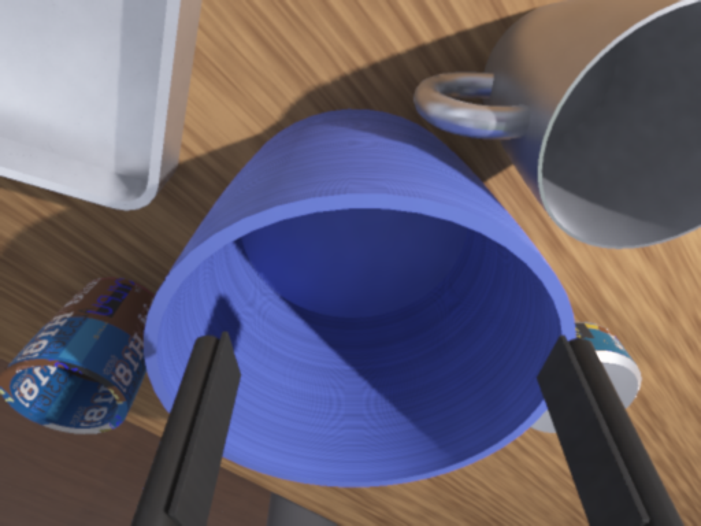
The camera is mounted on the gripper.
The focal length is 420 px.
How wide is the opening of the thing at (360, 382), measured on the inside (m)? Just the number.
0.144
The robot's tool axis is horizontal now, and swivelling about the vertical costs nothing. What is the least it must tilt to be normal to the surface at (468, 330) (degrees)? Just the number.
5
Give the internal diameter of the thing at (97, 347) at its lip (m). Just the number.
0.052
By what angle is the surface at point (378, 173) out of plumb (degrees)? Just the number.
1
